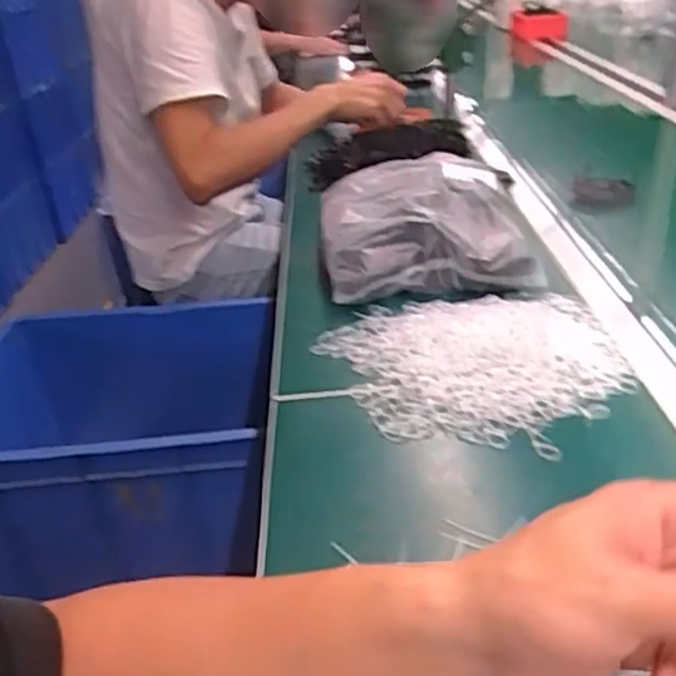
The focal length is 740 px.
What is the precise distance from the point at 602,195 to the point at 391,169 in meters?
0.37

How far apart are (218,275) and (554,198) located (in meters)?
0.60

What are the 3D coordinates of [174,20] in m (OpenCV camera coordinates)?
(-0.224, -0.440, 1.125)

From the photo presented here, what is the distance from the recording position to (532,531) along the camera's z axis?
27.6 centimetres

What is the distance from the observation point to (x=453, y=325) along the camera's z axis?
2.472ft

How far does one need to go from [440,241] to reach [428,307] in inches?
3.27

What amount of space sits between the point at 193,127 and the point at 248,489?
54.9cm

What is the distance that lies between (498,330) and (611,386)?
0.13 metres

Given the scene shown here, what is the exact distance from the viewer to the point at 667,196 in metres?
1.41

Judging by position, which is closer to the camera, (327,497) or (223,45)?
(327,497)

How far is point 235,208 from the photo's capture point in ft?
4.69

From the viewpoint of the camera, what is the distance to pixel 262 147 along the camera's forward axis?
120.9cm

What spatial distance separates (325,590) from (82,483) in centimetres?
72.3

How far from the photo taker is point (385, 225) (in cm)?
85.7

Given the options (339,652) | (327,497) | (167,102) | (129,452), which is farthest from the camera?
(167,102)

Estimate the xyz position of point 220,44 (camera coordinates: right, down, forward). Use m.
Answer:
(-0.171, -0.434, 1.188)

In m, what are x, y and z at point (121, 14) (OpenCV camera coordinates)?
(-0.318, -0.476, 1.201)

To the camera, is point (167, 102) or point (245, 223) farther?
point (245, 223)

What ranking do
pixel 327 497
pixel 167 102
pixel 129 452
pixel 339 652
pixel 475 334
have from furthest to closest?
pixel 167 102, pixel 129 452, pixel 475 334, pixel 327 497, pixel 339 652

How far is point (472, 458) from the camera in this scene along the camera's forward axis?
23.47 inches

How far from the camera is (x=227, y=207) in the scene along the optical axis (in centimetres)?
140.4

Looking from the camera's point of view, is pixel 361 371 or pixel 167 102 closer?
pixel 361 371

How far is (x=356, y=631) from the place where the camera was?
0.966ft
